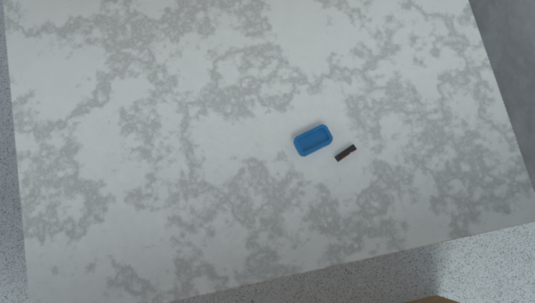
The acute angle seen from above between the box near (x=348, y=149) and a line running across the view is 34 degrees.
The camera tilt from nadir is 12 degrees.
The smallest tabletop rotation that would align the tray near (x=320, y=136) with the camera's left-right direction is 26 degrees.
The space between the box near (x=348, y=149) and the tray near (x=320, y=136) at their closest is 3.1 centimetres.
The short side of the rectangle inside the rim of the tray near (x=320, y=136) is 3.2 centimetres.
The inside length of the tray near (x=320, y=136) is 7.0 centimetres.
